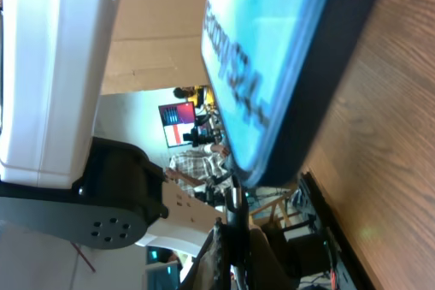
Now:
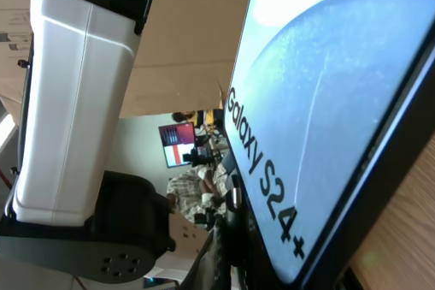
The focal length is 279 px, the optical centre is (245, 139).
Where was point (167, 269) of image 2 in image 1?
[160, 236]
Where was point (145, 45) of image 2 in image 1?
[140, 16]
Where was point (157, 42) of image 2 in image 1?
[152, 13]
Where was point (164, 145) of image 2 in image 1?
[164, 124]
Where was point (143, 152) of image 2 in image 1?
[143, 131]
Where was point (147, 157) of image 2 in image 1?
[148, 137]
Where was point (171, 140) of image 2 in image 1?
[171, 120]
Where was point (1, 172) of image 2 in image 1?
hidden
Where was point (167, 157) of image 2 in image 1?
[167, 137]
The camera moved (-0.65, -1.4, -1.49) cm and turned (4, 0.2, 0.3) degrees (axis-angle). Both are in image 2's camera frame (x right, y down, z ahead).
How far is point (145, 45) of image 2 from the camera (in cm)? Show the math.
Same point in image 1: (140, 16)
Lens distortion: small
Without the rotation = (140, 16) rotated by (-4, -0.2, -0.3) degrees = (141, 39)
Shift in y = 39 - 45 = -6 px, too small to triangulate
Estimated depth ~ 81.8 cm
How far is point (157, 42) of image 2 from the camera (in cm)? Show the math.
Same point in image 1: (152, 13)
Lens distortion: small
Without the rotation = (152, 13) rotated by (-4, -0.2, -0.3) degrees = (153, 36)
Shift in y = 36 - 42 = -6 px, too small to triangulate
Estimated depth ~ 81.8 cm
